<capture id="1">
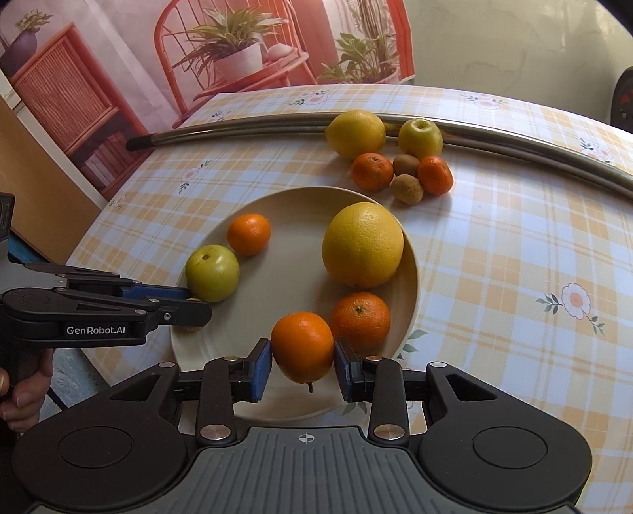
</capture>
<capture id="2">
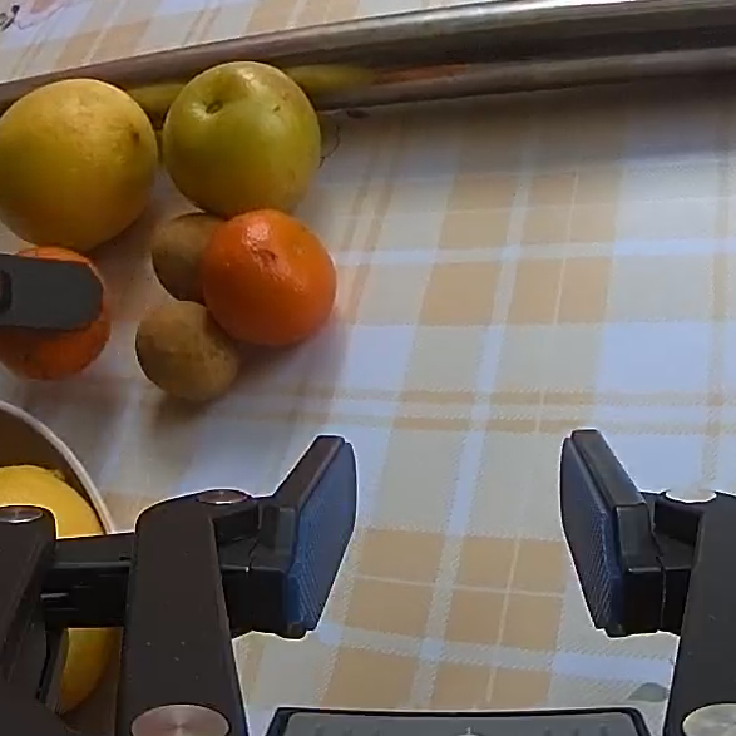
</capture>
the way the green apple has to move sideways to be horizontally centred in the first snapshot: right.
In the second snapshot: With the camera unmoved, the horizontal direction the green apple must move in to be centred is right.
